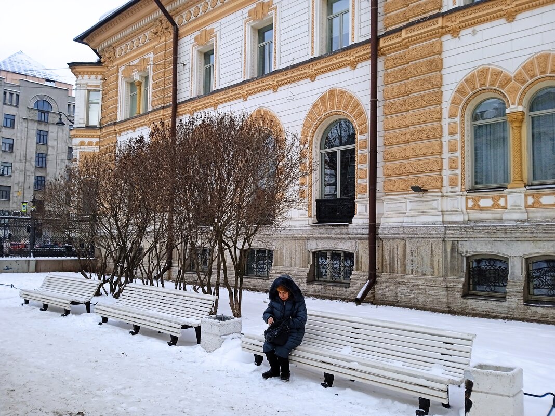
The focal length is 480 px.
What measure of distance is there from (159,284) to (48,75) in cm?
6156

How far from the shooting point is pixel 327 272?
48.4 feet

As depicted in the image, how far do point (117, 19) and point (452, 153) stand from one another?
1909 centimetres

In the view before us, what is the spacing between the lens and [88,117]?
27.5 metres

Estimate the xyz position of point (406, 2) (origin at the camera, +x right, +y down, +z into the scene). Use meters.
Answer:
(3.60, -5.75, 13.42)

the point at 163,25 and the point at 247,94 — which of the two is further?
the point at 163,25

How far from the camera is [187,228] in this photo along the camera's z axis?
464 inches

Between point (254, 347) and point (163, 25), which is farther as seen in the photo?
point (163, 25)

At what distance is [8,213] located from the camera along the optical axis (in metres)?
36.5

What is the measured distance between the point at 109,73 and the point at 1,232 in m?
9.97

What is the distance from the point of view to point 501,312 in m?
10.8

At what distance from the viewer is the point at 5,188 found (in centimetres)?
5844

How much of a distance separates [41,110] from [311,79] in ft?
189

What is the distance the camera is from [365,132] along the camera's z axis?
46.9ft

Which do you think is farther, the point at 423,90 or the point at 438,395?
the point at 423,90

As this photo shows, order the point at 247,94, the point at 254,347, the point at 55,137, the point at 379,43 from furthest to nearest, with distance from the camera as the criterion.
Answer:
1. the point at 55,137
2. the point at 247,94
3. the point at 379,43
4. the point at 254,347

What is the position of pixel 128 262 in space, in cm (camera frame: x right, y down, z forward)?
(-449, 164, 1441)

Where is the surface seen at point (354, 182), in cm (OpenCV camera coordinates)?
(237, -78, 1474)

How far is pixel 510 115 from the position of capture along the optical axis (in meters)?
11.3

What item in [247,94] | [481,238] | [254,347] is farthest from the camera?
[247,94]

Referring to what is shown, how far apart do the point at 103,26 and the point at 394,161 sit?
19.1m

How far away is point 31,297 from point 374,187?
31.3 feet

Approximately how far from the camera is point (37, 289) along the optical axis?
13.4 metres
